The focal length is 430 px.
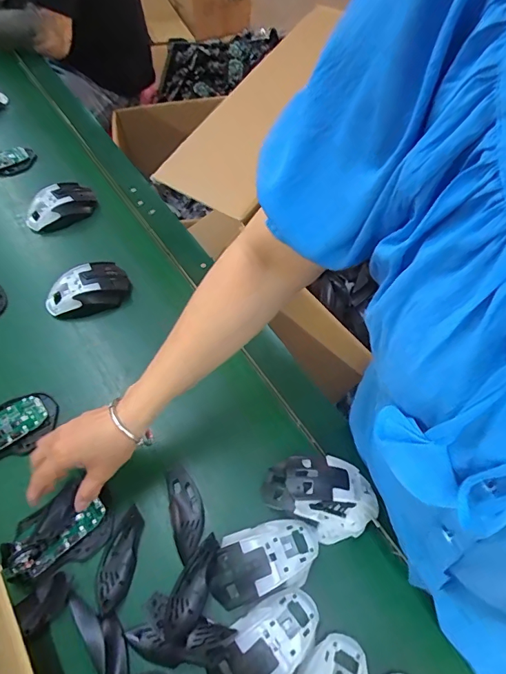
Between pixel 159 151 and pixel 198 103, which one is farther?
pixel 159 151

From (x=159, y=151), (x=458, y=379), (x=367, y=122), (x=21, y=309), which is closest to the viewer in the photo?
(x=458, y=379)

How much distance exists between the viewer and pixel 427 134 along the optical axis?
7.21 inches

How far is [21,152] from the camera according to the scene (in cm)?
79.9

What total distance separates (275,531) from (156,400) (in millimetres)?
182

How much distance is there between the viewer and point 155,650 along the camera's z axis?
401 millimetres

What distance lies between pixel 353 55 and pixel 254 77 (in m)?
0.630

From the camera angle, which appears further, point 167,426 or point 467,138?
point 167,426

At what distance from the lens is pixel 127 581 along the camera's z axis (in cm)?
43.2

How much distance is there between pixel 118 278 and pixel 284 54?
514mm

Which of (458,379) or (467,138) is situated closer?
(467,138)

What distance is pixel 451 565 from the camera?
0.298m

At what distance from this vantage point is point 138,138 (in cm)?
134.8

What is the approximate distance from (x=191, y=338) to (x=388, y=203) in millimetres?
243

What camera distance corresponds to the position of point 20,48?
39.93 inches

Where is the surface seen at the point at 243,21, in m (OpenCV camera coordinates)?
(-0.050, -1.688, 2.306)

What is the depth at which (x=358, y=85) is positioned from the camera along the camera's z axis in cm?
22.1

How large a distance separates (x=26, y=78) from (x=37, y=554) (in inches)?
37.36

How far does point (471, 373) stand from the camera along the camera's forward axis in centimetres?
19.4

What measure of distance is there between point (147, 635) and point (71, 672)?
0.075m

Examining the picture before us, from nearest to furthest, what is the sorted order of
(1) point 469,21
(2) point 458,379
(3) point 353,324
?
1. (1) point 469,21
2. (2) point 458,379
3. (3) point 353,324

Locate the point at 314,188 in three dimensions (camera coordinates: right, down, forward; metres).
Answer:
(0.037, -0.091, 0.263)

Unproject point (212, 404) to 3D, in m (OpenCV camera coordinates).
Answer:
(-0.052, 0.087, 0.555)
